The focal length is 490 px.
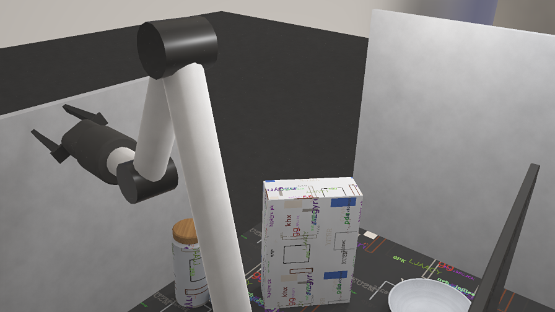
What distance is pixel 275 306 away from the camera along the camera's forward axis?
2.809 ft

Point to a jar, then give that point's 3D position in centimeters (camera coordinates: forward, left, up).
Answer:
[188, 266], at (80.6, 14.6, -18.1)

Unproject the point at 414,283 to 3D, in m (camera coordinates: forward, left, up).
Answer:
(0.897, -0.250, -0.232)

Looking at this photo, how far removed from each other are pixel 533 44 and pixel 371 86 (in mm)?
402

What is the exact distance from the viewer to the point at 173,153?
1.30 m

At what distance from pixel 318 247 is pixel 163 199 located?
2.089 feet

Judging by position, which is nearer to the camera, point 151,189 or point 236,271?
point 236,271

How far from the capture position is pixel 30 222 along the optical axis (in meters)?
1.03

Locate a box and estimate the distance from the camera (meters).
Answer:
[309,241], 0.805 meters

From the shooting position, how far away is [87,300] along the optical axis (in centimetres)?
121.7

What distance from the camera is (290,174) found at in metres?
2.61

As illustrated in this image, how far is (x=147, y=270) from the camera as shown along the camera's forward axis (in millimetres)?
1359

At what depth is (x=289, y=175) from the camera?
2595 millimetres

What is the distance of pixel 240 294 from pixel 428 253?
3.227ft

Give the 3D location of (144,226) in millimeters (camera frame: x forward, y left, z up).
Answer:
(1299, 352, -187)

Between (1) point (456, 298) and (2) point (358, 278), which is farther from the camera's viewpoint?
(2) point (358, 278)

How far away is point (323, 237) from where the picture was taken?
0.81 m

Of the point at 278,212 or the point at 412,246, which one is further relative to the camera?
the point at 412,246

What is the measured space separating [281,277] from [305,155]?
6.597 ft
